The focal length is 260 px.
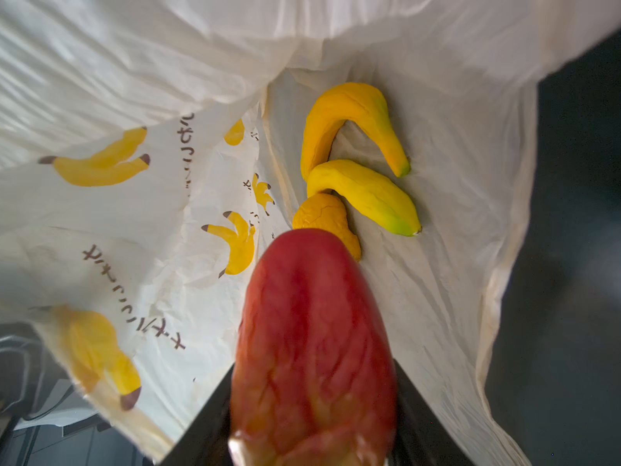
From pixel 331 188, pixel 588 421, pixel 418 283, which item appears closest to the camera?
pixel 588 421

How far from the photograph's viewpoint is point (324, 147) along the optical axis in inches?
11.13

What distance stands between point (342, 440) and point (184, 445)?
0.126 ft

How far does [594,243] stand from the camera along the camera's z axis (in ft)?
0.369

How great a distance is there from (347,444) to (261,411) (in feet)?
0.076

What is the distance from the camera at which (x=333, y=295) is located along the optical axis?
0.084 meters

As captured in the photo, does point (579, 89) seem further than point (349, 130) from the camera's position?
No

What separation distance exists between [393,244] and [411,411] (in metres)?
0.172

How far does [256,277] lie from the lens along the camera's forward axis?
0.090 meters

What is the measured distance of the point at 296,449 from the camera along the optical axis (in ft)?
0.217

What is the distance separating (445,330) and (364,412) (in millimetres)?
160

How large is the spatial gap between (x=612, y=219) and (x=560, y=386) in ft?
0.280

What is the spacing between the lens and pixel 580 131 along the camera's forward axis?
0.350 ft

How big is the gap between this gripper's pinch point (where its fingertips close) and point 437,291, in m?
0.142

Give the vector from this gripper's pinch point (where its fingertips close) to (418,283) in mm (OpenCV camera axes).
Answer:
(90, -12, 120)

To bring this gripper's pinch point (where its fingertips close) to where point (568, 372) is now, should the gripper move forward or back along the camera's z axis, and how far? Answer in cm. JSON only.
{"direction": "forward", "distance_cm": 3.7}

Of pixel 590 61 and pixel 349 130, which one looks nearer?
pixel 590 61

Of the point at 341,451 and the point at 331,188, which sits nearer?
the point at 341,451

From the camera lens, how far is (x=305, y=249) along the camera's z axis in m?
0.091

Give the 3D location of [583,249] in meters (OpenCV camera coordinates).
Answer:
(0.118, 0.007, 0.116)

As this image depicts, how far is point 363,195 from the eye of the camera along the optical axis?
0.222m

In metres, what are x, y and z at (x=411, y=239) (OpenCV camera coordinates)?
(0.081, 0.004, 0.212)

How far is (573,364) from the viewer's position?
0.130 m

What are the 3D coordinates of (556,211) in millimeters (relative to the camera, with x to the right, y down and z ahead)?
(112, -9, 121)

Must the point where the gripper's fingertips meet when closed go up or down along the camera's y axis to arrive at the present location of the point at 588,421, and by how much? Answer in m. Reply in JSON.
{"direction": "down", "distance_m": 0.035}

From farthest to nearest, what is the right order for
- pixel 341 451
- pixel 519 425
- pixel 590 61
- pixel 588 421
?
pixel 519 425, pixel 588 421, pixel 590 61, pixel 341 451

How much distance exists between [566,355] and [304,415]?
14.2 centimetres
